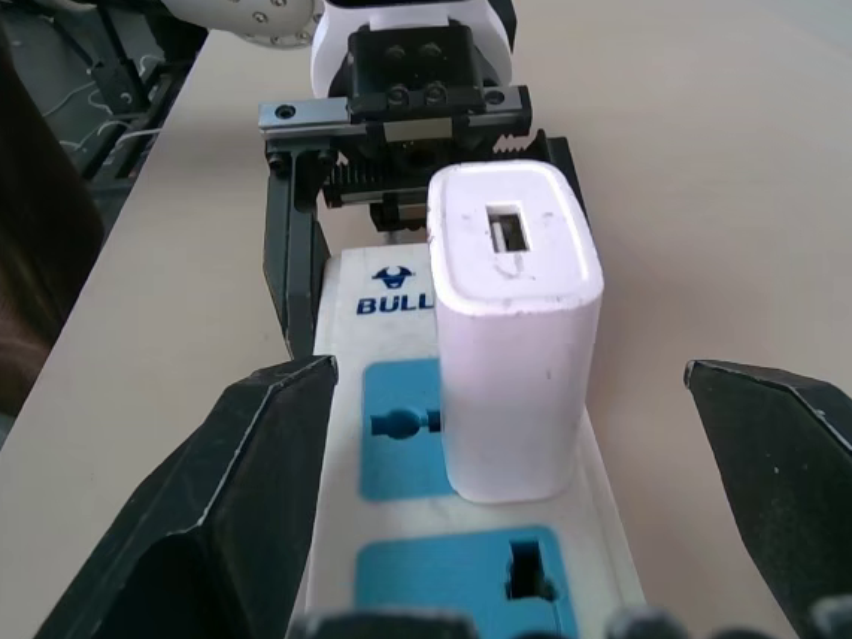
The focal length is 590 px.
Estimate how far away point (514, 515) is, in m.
0.105
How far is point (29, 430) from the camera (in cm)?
16.6
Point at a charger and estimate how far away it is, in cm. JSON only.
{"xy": [517, 336], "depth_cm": 8.7}
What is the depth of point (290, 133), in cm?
16.5
